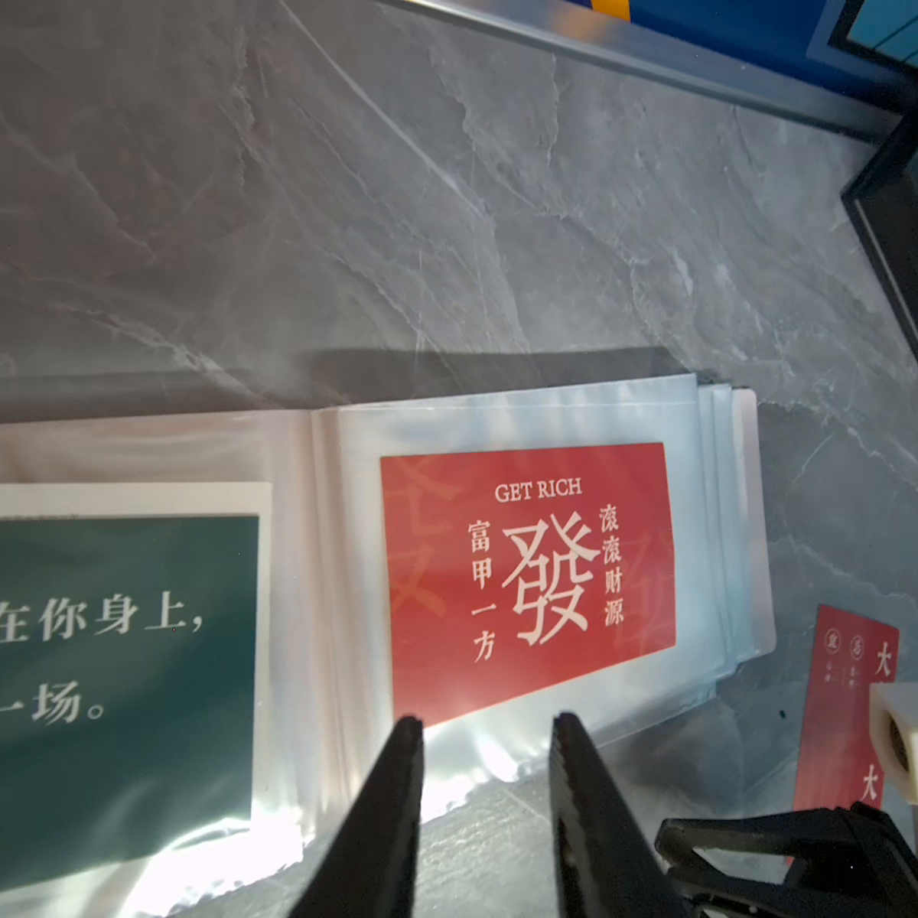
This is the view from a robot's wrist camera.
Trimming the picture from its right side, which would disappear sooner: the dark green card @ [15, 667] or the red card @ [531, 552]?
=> the red card
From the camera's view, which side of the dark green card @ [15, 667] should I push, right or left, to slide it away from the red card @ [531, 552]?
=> right
